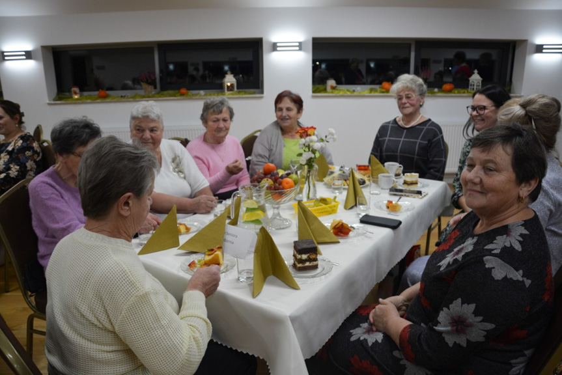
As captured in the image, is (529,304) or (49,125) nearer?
(529,304)

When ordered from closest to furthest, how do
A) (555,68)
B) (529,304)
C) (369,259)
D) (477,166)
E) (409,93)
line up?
(529,304) → (477,166) → (369,259) → (409,93) → (555,68)

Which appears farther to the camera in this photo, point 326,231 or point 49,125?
point 49,125

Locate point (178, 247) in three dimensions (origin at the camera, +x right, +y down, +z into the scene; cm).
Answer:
(-43, 25, 158)

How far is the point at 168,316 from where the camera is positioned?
95 cm

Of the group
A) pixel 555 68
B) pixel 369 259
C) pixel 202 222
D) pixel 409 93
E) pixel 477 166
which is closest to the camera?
pixel 477 166

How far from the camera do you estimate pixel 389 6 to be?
5.13 m

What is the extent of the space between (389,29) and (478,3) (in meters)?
1.21

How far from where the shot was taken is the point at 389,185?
2355mm

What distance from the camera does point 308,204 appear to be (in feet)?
6.49

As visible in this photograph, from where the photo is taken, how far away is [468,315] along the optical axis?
100cm

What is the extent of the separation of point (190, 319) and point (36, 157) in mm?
2671

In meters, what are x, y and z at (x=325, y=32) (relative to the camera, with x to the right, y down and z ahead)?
(0.61, -2.10, 5.18)

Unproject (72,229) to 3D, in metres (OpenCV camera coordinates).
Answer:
(-0.90, 0.18, 1.65)

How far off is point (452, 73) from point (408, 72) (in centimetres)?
67

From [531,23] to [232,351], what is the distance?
19.9ft

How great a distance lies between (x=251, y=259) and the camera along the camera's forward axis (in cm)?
143

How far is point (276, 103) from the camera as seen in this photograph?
317cm

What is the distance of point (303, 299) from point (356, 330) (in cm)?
34

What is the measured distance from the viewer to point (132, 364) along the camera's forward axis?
101cm

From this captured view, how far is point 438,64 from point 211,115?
13.8ft

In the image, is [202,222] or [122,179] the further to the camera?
[202,222]

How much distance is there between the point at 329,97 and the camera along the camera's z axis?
5422mm
